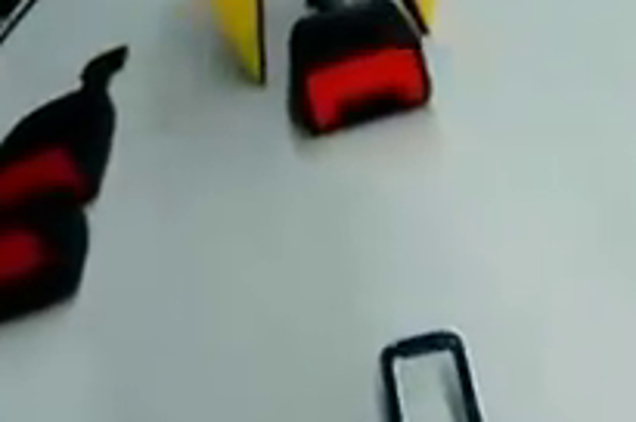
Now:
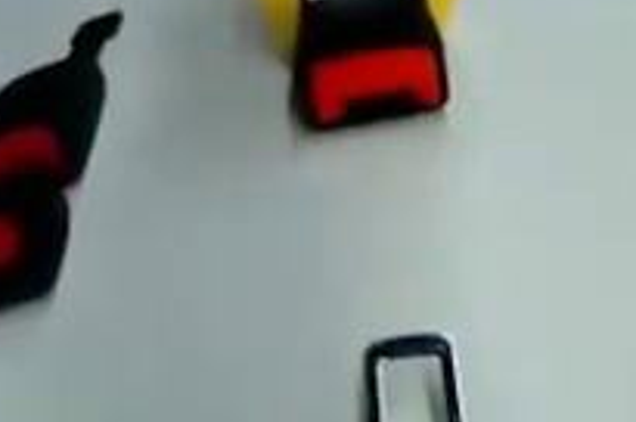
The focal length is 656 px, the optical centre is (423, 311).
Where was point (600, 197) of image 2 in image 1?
[583, 176]
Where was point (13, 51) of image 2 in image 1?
[31, 87]
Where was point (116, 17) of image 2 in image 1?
[122, 51]
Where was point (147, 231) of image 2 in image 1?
[163, 241]
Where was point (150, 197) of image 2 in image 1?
[164, 210]
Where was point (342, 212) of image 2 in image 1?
[343, 209]
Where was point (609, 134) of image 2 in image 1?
[591, 119]
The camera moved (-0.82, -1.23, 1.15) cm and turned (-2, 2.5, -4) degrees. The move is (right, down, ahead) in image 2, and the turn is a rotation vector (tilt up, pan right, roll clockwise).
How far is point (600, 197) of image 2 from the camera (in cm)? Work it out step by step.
Match in image 1: (583, 176)
Lens distortion: small
Corrected for the turn = (583, 176) rotated by (2, -2.5, 4) degrees = (564, 164)
Parallax in x = 564 − 600 = -36 px
Pixels from centre = 564 − 423 = 141 px
Depth = (focal length × move right − pixels from centre × move ahead) ÷ parallax = (656 × (-0.82) − 141 × 1.15) ÷ (-36) = (-537.92 − 162.15) ÷ (-36) = -700.07 ÷ (-36) = 19.4 cm
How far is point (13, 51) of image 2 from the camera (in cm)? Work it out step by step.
Match in image 1: (31, 87)
Lens distortion: too large to triangulate
Depth ≈ 31.0 cm
